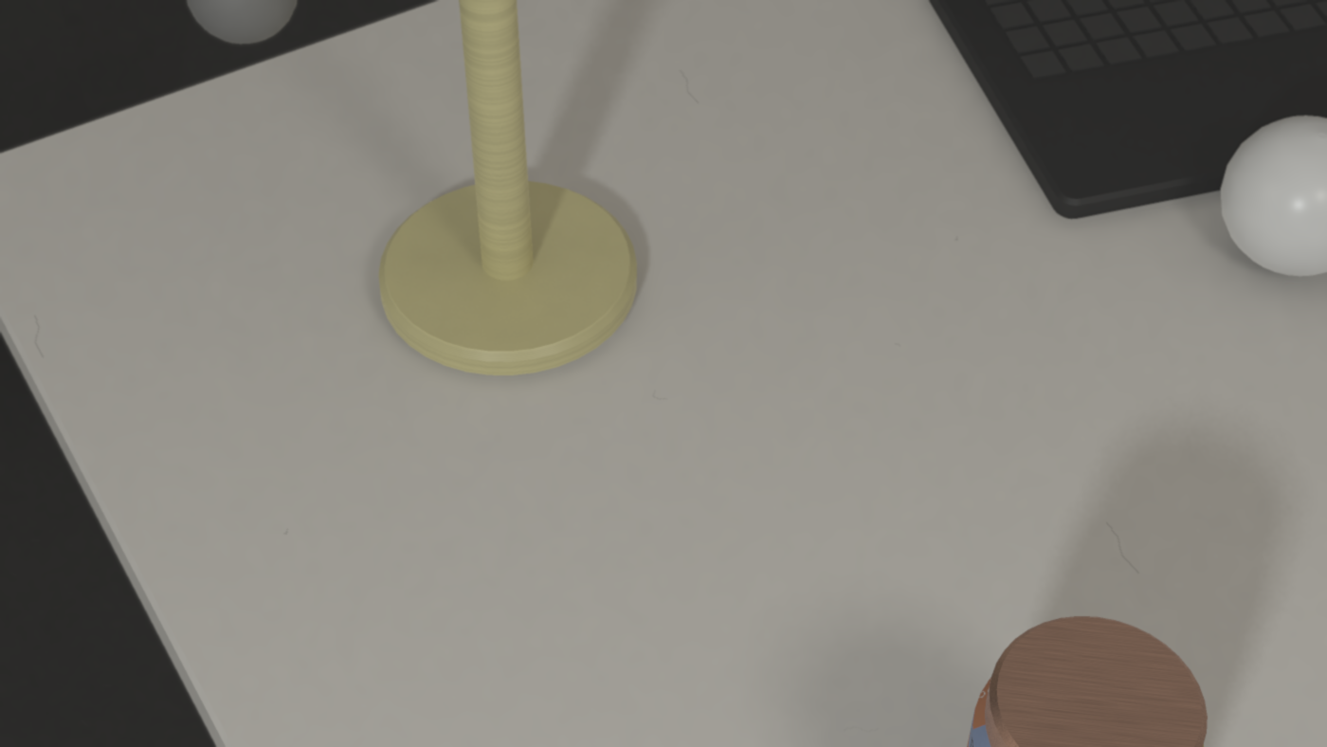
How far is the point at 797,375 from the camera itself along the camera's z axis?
82.8cm

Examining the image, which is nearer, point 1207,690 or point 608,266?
point 1207,690

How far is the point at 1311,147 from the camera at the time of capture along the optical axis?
82.4 cm

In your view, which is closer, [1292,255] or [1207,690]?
[1207,690]

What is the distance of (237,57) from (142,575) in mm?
1406

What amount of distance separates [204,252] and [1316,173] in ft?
1.526

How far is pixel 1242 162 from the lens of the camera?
0.841m

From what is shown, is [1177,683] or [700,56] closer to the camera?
[1177,683]

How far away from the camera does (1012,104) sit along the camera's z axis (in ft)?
3.033

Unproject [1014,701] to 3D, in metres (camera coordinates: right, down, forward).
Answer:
(0.102, 0.095, 0.591)

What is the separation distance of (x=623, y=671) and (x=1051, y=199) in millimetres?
306

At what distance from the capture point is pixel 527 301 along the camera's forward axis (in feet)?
2.743

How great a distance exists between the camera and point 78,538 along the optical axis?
1665 millimetres

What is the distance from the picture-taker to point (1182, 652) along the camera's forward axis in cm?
73.7

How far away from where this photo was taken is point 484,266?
84.6 cm

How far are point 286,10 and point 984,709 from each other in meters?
0.376

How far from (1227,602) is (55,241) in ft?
1.670

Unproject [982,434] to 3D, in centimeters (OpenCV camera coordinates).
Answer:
(12.7, 2.4, 80.7)

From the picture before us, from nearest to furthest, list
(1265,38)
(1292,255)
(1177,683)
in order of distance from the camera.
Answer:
(1177,683), (1292,255), (1265,38)

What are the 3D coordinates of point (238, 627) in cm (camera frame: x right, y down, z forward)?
(-15.5, 9.3, 74.3)

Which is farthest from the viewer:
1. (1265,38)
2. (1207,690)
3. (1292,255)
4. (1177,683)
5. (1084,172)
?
(1265,38)

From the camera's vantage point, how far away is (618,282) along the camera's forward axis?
84.4 cm

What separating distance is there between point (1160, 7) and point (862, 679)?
0.410m
